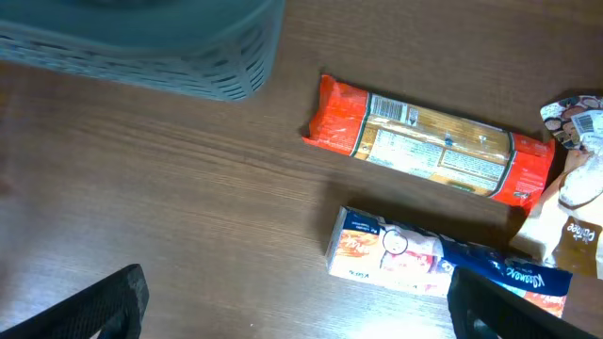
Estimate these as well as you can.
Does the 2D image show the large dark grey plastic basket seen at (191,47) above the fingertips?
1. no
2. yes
2
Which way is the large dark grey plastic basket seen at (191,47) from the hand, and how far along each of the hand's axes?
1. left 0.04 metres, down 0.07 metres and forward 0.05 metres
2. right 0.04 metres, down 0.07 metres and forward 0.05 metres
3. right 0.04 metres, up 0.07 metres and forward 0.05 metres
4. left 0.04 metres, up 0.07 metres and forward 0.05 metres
4
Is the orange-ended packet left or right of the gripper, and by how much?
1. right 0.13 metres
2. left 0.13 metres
1
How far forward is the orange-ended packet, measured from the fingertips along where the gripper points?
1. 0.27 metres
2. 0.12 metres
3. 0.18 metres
1
